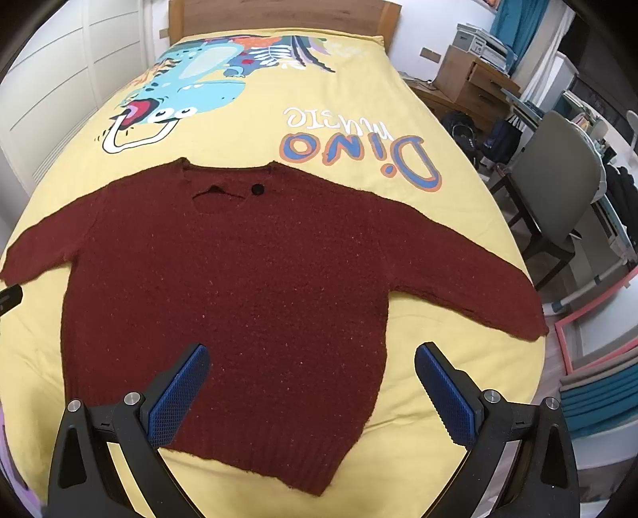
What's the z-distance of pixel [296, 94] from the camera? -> About 593 mm
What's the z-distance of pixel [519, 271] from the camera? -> About 384 mm
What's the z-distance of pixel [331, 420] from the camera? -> About 238 mm
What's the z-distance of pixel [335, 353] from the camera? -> About 274 mm
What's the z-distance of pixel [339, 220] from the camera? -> About 349 mm
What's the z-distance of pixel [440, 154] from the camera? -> About 543 mm
